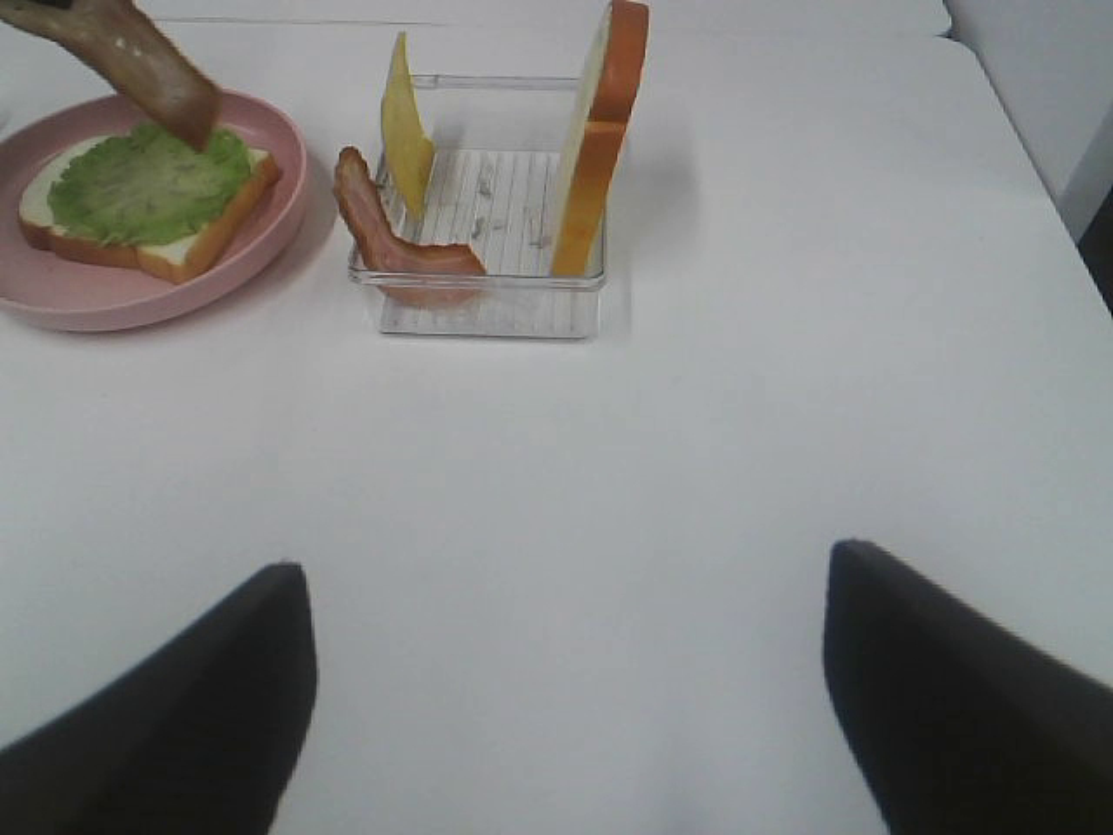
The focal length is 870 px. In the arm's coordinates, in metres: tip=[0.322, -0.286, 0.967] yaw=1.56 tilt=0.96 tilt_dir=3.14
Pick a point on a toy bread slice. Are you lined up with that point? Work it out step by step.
Toy bread slice: pixel (609, 82)
Spot straight below the gripper: below the image
Gap right in the image ≈ 0.029 m
Gap up in the image ≈ 0.305 m
Image right, in the arm's axes = (cos(yaw), sin(yaw)) = (cos(1.56), sin(1.56)) = (0.011, 1.000)
Image up, in the arm's axes = (-sin(yaw), cos(yaw)) = (-1.000, 0.011)
Move = gap right × image right + gap up × image up = 0.029 × (0.011, 1.000) + 0.305 × (-1.000, 0.011) = (-0.305, 0.032) m
Goal = tip + move = (0.322, -0.286) + (-0.305, 0.032) = (0.017, -0.254) m
Distance to move = √((-0.305)² + 0.032²) = 0.307 m
Lined up (within 0.02 m)? 0.307 ≥ 0.02, so no
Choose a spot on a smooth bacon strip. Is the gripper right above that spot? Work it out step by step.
Smooth bacon strip: pixel (385, 251)
Spot straight below the gripper: below the image
Gap right in the image ≈ -0.084 m
Gap up in the image ≈ 0.268 m
Image right, in the arm's axes = (cos(yaw), sin(yaw)) = (cos(1.56), sin(1.56)) = (0.011, 1.000)
Image up, in the arm's axes = (-sin(yaw), cos(yaw)) = (-1.000, 0.011)
Move = gap right × image right + gap up × image up = -0.084 × (0.011, 1.000) + 0.268 × (-1.000, 0.011) = (-0.269, -0.081) m
Goal = tip + move = (0.322, -0.286) + (-0.269, -0.081) = (0.053, -0.367) m
Distance to move = √((-0.269)² + (-0.081)²) = 0.281 m
Lined up (within 0.02 m)? 0.281 ≥ 0.02, so no
